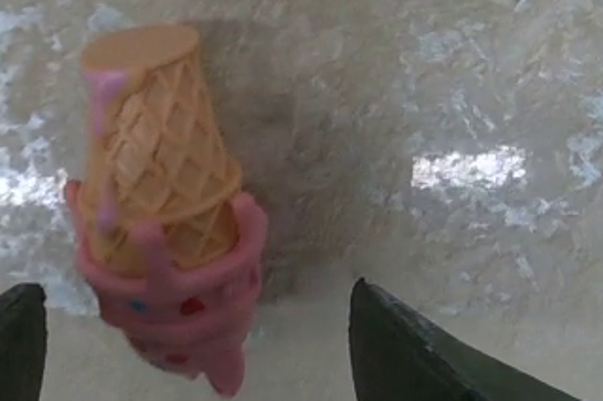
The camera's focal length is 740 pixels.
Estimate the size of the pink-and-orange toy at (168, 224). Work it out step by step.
Physical size: about 6.8 cm
Edges: (135, 28), (195, 377)
Size in pixels = sqrt((195 - 135)^2 + (377 - 28)^2) = 354 px
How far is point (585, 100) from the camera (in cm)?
14.9
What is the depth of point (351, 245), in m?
0.165
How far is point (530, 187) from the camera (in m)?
0.157
